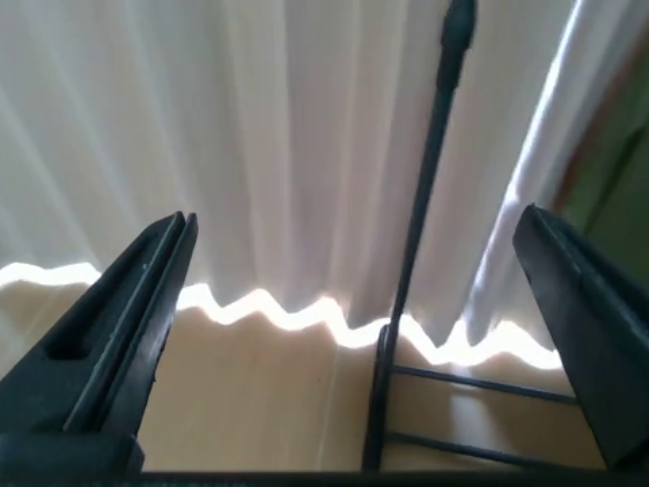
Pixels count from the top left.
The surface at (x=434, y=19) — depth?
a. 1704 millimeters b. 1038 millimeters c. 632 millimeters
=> c
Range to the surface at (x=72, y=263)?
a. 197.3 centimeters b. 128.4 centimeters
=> b
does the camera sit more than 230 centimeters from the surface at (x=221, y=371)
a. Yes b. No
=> b
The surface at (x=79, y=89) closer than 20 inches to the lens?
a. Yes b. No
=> b
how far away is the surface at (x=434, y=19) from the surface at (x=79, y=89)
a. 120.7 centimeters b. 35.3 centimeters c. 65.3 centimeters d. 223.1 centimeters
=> c
